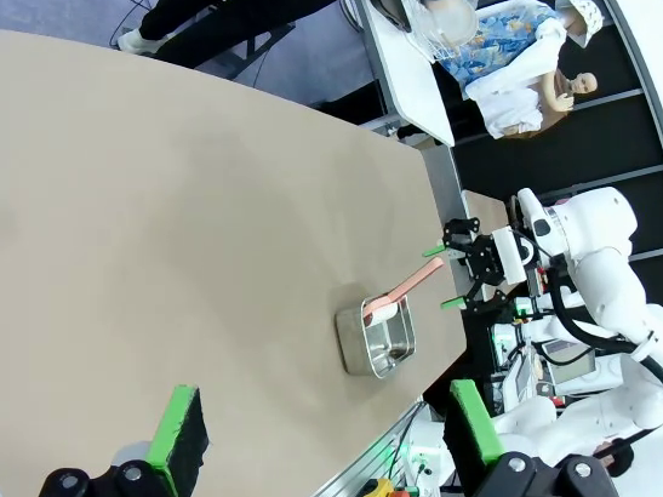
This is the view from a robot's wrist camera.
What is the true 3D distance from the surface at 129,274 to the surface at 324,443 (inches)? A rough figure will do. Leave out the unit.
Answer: 14
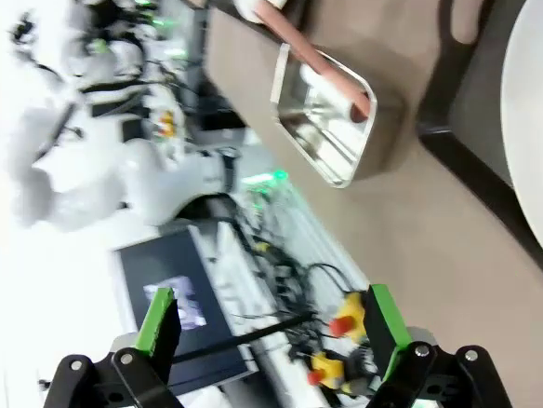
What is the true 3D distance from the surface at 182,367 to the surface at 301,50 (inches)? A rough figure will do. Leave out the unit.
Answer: 38
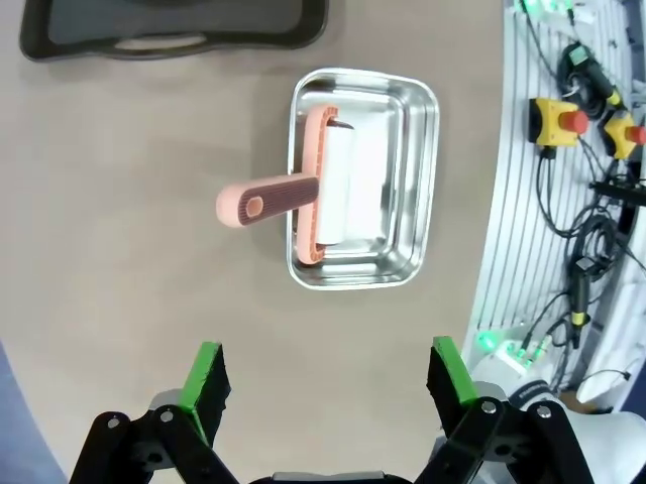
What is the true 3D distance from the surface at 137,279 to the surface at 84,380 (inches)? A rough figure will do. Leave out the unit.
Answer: 6
